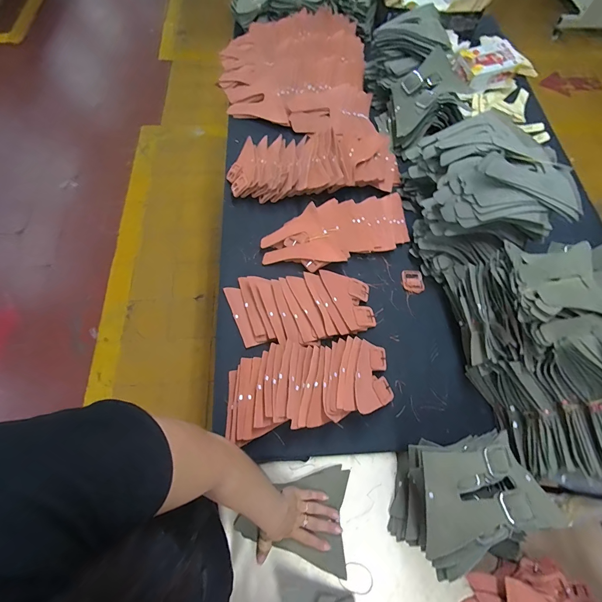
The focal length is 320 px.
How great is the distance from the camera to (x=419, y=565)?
1.848 feet

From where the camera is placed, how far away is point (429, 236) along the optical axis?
2.341 feet

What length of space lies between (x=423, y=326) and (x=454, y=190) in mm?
283

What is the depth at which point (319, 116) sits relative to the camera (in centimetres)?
91.5

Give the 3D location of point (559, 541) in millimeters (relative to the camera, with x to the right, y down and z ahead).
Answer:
(475, 441, 591)

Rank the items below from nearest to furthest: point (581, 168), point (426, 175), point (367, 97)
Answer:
point (426, 175)
point (367, 97)
point (581, 168)

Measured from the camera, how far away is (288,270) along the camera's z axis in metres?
0.752

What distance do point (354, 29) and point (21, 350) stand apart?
173.7cm

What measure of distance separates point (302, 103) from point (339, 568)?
1.088 meters

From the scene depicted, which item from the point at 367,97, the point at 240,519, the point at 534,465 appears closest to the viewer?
the point at 534,465

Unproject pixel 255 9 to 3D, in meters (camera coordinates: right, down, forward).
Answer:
(-0.149, -0.958, 1.058)

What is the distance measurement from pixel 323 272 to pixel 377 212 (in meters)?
0.235

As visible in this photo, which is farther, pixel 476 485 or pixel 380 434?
pixel 380 434

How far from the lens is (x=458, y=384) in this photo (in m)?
0.651

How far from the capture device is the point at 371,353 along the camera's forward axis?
0.647m

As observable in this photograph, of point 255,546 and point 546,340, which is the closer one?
point 546,340

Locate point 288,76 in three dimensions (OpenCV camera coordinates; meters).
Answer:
(-0.035, -0.650, 0.933)

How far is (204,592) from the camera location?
38.3 cm

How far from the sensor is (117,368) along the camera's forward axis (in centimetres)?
142.2

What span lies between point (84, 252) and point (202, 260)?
610 mm

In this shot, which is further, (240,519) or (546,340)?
(240,519)

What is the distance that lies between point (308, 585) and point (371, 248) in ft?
2.151

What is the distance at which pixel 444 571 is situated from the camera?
0.475 metres
